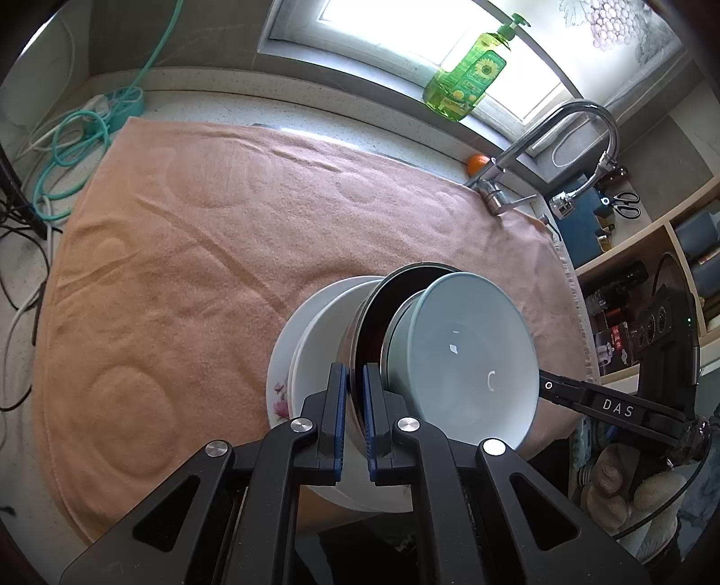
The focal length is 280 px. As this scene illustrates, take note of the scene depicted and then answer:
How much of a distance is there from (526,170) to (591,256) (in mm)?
280

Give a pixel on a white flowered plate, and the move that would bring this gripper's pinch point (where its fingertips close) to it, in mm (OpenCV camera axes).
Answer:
(279, 387), offset (-51, 25, 46)

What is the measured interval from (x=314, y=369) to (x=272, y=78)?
1.509 feet

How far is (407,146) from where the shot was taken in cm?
47.3

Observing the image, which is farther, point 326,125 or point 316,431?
point 326,125

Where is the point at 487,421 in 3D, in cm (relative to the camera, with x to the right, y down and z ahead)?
(7.4, 6.9, 13.2)

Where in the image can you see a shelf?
[653,252]

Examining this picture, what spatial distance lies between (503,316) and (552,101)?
0.808 m

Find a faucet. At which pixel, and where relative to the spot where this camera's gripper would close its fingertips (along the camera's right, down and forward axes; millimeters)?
(538, 130), offset (291, -301, 175)

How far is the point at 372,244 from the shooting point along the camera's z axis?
0.936 feet

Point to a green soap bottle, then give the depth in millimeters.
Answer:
(468, 81), 344 millimeters

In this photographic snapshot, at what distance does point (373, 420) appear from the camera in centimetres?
8.1

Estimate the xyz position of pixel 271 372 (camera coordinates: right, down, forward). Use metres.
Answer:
(-0.057, 0.050, 0.179)

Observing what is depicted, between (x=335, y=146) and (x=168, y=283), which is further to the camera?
(x=335, y=146)

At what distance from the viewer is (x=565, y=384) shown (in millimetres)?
130

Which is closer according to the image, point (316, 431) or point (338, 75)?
point (316, 431)

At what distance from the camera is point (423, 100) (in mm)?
426

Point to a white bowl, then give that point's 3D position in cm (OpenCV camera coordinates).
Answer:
(315,342), at (-2.5, 2.7, 17.0)

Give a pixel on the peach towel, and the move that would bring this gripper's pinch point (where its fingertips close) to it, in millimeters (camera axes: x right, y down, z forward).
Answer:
(225, 252), offset (-110, -74, 86)

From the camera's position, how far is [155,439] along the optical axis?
14.3cm

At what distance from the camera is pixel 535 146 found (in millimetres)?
598

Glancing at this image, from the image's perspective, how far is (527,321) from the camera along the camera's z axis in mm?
365

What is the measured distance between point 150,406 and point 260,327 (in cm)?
11.0
